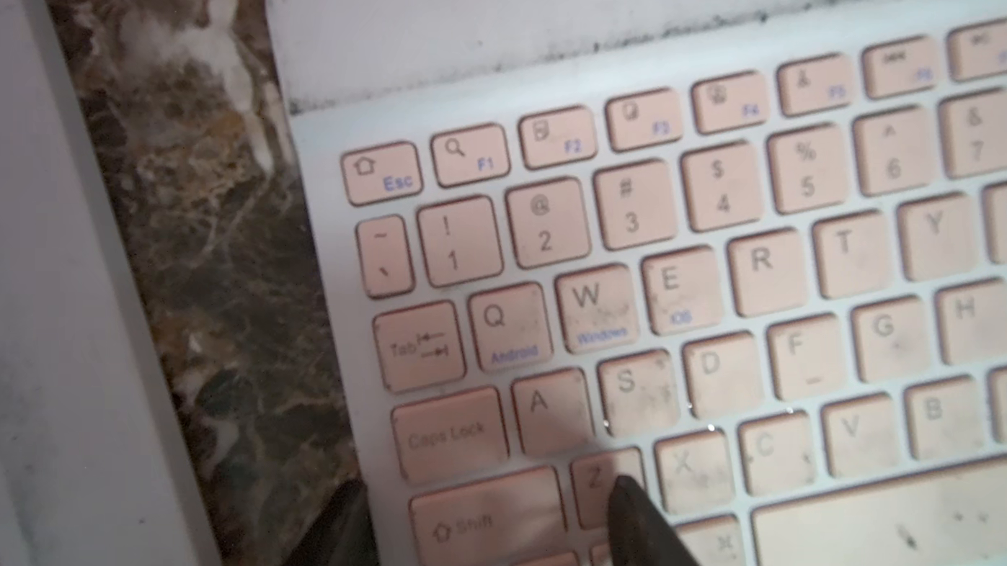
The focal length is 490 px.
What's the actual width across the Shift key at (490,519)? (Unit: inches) 0.6
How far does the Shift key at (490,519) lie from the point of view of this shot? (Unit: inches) 3.5
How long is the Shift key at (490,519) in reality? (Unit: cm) 2.7
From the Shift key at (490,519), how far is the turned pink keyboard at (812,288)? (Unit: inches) 2.8
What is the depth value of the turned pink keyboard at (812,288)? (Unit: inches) 3.5
